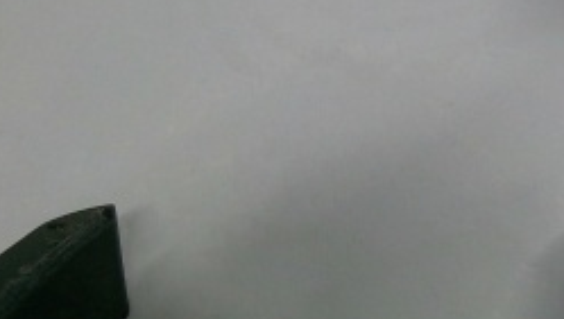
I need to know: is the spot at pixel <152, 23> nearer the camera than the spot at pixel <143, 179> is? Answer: nope
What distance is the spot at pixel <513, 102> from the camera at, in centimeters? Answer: 11.6
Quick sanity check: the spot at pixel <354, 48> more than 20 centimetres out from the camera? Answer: nope
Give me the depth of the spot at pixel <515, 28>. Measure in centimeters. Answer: 12.7
